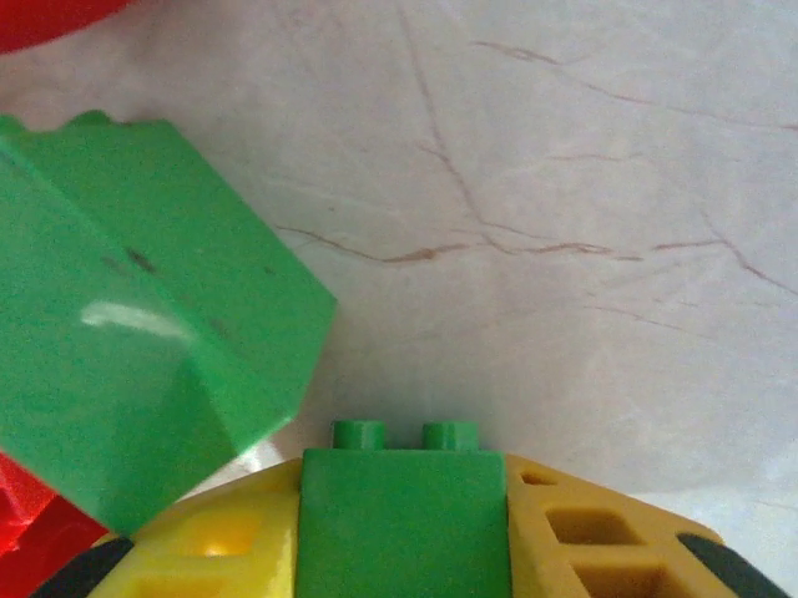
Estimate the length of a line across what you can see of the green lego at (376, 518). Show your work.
Physical size ≈ 2.9 cm
Opposite edges: (299, 518), (506, 518)
Apparent size = 506 − 299 = 207 px
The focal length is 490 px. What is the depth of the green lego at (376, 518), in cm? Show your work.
Distance from the camera = focal length × physical size / apparent size = 490 × 2.9 / 207 = 6.9 cm
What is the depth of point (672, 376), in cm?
8.4
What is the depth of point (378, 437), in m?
0.08
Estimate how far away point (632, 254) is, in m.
0.08
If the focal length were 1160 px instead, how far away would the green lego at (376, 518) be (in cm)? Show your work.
Distance from the camera = focal length × physical size / apparent size = 1160 × 2.9 / 207 = 16.3 cm
